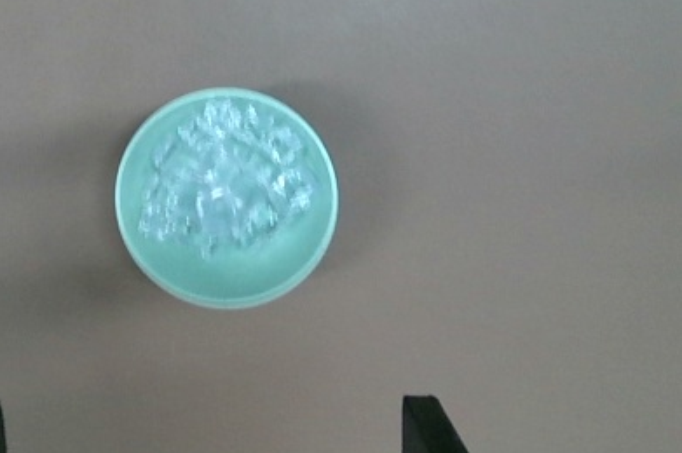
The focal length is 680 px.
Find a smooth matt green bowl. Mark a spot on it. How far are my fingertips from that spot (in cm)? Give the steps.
Where the fingertips would meet: at (203, 410), depth ≈ 16.4 cm
Smooth matt green bowl: at (253, 276), depth ≈ 43.0 cm
Forward = object depth - fingertip depth = 43.0 - 16.4 = 26.6 cm
Right of the fingertips ≈ 1.4 cm
Down from the fingertips ≈ 1.1 cm
Straight-line distance = sqrt(forward^2 + right^2 + down^2) = sqrt(26.6^2 + 1.4^2 + 1.1^2) = 26.7 cm
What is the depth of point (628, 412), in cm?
48.2
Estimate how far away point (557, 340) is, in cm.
47.3
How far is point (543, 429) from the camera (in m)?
0.485
